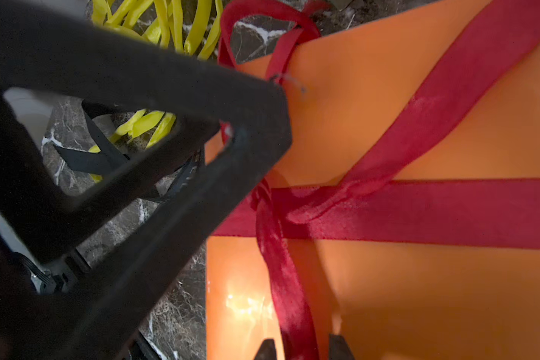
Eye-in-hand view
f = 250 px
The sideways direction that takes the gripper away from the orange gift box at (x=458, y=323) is left.
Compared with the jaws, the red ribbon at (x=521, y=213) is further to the right in the image.
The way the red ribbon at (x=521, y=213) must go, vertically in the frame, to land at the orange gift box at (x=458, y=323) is down.
